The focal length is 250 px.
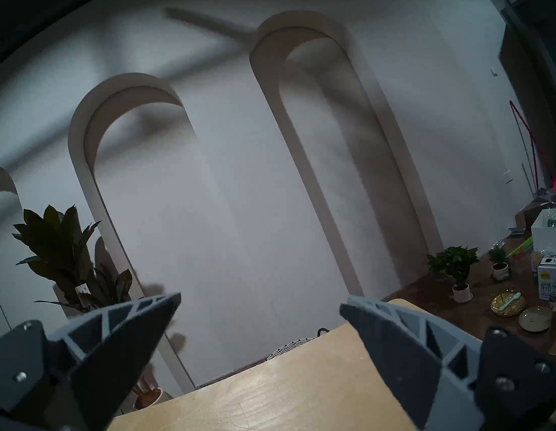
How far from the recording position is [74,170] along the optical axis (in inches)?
53.67

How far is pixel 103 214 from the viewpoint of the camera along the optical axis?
151.7 cm

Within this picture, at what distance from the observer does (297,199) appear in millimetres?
1576

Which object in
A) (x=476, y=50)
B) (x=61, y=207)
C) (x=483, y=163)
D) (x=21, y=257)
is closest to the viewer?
(x=61, y=207)

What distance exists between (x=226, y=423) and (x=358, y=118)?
197.6 cm

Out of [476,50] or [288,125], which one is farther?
[476,50]

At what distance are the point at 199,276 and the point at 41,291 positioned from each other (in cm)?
123.1

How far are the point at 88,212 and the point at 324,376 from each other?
1646 mm

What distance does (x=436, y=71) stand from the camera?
1742 millimetres

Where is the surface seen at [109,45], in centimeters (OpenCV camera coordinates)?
(-112.8, -117.8, 141.3)

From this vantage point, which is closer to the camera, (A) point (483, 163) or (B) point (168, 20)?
(B) point (168, 20)

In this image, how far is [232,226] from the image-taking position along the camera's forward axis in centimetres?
168.9

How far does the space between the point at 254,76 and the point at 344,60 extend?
2.618ft

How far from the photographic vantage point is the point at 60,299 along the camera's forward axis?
133.0 centimetres

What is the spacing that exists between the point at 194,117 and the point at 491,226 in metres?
2.338

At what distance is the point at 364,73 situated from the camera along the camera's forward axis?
5.782 ft

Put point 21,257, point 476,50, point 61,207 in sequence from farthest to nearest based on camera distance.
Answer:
point 476,50
point 21,257
point 61,207

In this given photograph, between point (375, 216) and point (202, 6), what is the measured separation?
1948 millimetres

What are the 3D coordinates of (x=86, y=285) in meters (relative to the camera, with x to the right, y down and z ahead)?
(-1.108, 0.400, 1.247)

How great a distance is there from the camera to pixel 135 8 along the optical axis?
4.728ft

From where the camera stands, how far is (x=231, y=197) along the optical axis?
1517 millimetres

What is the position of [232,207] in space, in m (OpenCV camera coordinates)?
(-0.279, -0.050, 1.517)

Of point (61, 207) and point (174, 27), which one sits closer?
point (61, 207)
